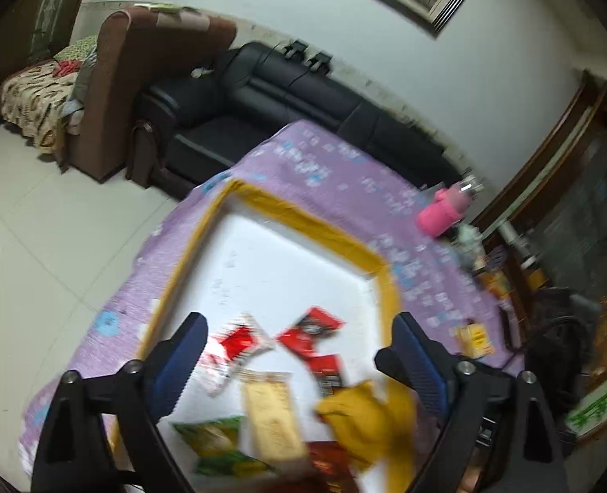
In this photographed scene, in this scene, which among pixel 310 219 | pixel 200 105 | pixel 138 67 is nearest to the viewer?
pixel 310 219

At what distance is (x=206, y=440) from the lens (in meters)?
0.110

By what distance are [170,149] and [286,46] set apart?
947 millimetres

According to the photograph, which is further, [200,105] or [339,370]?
[200,105]

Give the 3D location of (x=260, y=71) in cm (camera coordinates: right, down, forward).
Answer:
(-23.8, -100.2, 116.6)

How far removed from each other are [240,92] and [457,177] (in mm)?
1479

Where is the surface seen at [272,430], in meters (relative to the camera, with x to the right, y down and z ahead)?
(-0.020, 0.125, 0.137)

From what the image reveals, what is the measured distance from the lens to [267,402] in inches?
6.08

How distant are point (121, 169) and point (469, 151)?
2.295m

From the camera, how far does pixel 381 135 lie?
133.6 cm

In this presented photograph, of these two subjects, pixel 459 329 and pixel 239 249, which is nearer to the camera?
pixel 239 249

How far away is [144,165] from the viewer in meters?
1.031

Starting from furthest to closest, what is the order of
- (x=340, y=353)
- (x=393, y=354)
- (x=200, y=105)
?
1. (x=200, y=105)
2. (x=340, y=353)
3. (x=393, y=354)

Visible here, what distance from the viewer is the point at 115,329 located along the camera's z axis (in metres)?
0.139

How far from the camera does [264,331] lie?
205mm

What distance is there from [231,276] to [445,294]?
41.1cm

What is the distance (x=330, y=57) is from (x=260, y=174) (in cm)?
138.8

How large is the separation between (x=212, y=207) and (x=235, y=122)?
1.253m

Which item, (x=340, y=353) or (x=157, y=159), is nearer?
(x=340, y=353)

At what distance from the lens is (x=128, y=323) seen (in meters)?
0.148

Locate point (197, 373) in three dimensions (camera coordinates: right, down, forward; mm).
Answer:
(-75, 91, 152)

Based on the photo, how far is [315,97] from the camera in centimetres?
123.7

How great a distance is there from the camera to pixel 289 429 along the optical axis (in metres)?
0.142
